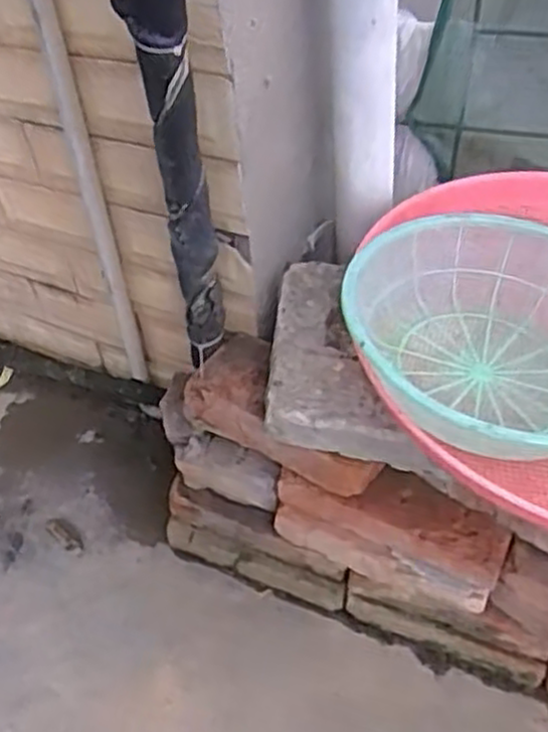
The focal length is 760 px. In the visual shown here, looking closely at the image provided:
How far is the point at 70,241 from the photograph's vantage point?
0.978 m

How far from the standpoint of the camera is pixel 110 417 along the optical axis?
1.198 meters

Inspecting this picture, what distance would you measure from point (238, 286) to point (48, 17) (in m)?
0.377

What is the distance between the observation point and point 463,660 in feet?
3.150

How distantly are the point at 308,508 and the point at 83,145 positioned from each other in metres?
0.485

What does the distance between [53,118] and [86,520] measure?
0.566 meters

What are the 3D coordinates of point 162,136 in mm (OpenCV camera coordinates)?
(-106, -218, 690)

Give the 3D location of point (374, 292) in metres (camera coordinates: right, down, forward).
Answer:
(0.107, -0.084, 0.849)

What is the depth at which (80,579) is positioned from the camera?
1026 mm

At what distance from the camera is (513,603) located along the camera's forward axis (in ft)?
2.874

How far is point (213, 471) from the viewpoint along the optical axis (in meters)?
0.941

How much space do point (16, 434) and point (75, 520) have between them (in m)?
0.192

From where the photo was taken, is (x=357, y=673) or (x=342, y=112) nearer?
(x=342, y=112)

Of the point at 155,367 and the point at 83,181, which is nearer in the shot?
the point at 83,181

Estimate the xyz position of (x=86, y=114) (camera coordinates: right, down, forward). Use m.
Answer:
(-0.208, -0.280, 0.796)

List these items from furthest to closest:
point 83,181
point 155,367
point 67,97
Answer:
point 155,367 > point 83,181 > point 67,97

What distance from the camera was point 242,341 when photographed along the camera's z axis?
37.88 inches

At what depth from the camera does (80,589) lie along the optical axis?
101.7 cm

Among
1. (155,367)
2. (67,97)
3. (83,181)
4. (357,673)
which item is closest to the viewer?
(67,97)

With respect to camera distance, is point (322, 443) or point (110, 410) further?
point (110, 410)

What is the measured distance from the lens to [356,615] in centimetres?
99.1

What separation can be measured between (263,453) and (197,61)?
17.25 inches

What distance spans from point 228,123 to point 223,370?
1.003 ft
